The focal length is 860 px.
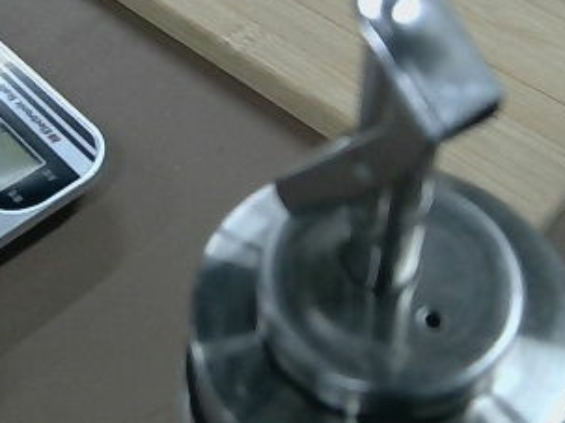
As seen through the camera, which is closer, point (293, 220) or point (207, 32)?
point (293, 220)

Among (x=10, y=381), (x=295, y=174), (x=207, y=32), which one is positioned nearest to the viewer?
(x=295, y=174)

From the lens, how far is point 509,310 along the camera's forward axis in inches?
4.12

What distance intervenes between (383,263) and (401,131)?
23 mm

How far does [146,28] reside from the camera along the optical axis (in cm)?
38.6

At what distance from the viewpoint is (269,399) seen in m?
0.11

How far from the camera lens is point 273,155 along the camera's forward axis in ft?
1.12

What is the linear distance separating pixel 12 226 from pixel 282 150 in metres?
0.11

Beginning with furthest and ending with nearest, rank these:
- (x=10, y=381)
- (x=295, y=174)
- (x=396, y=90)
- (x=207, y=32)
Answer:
(x=207, y=32), (x=10, y=381), (x=295, y=174), (x=396, y=90)

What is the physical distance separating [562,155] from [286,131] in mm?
105

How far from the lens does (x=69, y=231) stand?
1.040ft

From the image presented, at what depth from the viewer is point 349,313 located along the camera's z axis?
0.342 ft

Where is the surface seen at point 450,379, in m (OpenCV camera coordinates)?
(0.019, 0.019, 0.101)

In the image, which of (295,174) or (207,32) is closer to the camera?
(295,174)

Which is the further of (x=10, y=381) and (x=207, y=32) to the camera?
(x=207, y=32)

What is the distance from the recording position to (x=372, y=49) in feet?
0.27

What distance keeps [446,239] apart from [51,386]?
20.4 cm

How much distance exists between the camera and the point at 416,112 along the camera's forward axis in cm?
8.0

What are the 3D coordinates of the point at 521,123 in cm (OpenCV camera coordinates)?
(9.0, -3.3, 32.9)

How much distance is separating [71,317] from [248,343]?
199mm

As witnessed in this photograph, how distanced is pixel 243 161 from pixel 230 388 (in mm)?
234

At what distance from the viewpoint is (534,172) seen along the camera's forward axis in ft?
1.03

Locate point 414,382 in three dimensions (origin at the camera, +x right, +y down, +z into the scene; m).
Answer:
(0.015, 0.019, 0.100)
